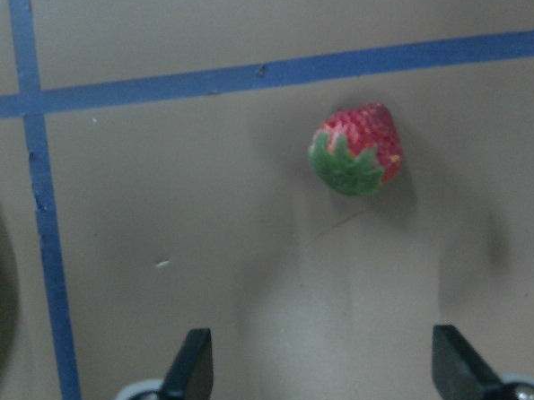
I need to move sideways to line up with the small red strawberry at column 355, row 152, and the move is 1 cm to the right.
